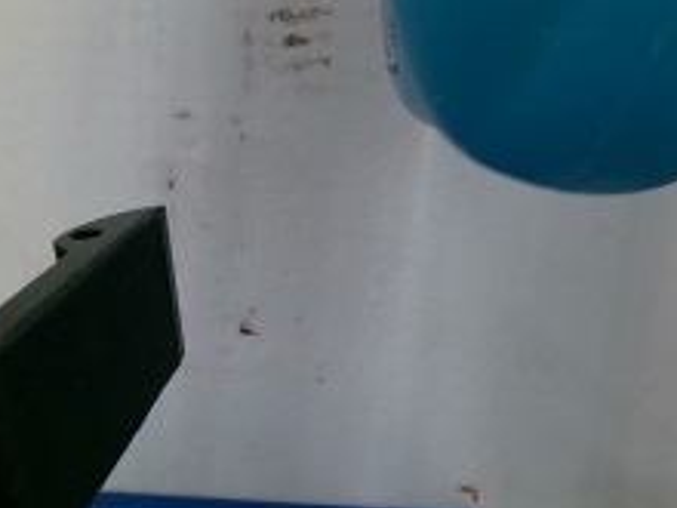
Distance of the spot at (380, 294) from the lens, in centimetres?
31.5 centimetres.
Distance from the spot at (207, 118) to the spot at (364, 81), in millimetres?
73 millimetres.
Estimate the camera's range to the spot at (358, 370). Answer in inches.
12.7 inches.
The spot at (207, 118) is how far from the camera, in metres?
0.308 metres.
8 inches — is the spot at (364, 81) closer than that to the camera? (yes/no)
No.
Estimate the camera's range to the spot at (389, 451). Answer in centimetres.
32.9 centimetres.
